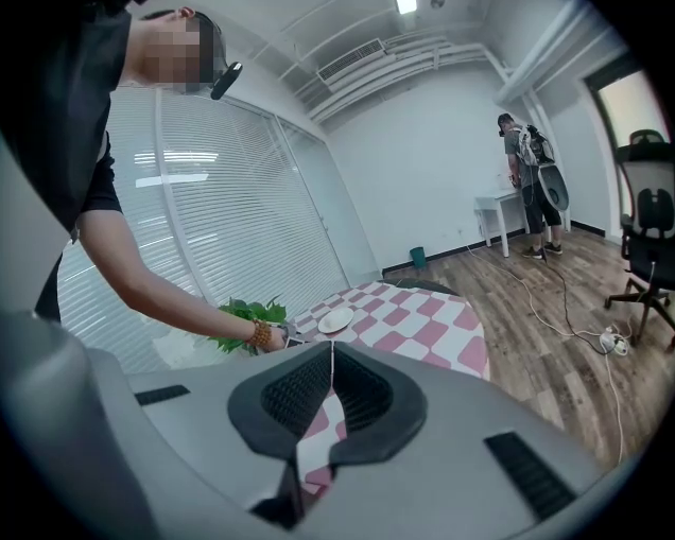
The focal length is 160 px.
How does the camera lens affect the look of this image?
The wide fisheye lens bends straight lines and leaves dark, rounded corners.
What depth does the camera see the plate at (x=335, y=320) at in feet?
~1.8 ft
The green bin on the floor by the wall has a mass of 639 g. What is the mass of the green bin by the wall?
The green bin has a mass of 639 g.
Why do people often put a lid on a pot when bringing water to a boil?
A lid traps heat and steam, so the water boils sooner.
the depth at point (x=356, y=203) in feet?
~7.1 ft
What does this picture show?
A wide-angle view past a grey gripper shows a room with a wooden-look floor, where one person reaches toward a checkered table and another stands by a small white table near the far wall.
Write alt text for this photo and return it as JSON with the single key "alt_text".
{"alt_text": "Fisheye view over a gripper of a pink and white checkered table with a plate, a person reaching in from the left, and another person standing at a white table in the background."}
